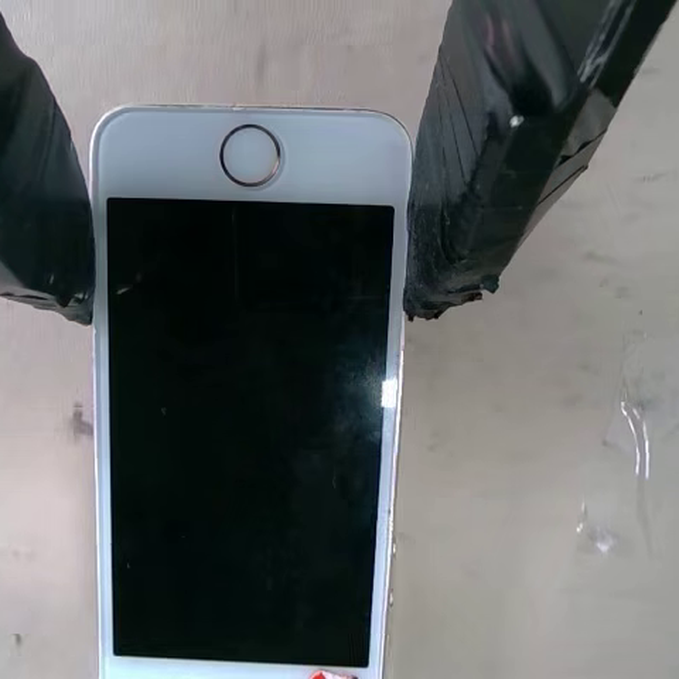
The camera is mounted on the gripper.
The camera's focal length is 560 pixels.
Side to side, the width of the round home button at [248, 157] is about 1.1 cm.
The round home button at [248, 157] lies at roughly 9.4 cm from the camera.
